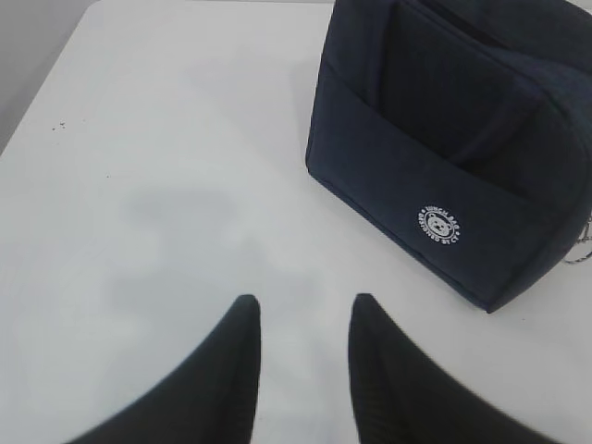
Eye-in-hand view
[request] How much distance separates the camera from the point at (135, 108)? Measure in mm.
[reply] From where the picture was taken, the point at (135, 108) is about 474 mm away.
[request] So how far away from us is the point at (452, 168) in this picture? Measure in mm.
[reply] The estimated depth of the point at (452, 168) from the camera is 292 mm.
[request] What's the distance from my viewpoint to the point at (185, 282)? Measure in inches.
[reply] The estimated depth of the point at (185, 282) from the camera is 13.9 in.
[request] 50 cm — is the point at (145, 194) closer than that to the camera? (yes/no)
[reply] yes
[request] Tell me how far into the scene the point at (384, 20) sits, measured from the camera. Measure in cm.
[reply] The distance from the camera to the point at (384, 20) is 27.4 cm.
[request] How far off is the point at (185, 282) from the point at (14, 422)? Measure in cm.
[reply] Between the point at (14, 422) and the point at (185, 282), the distance is 13.7 cm.
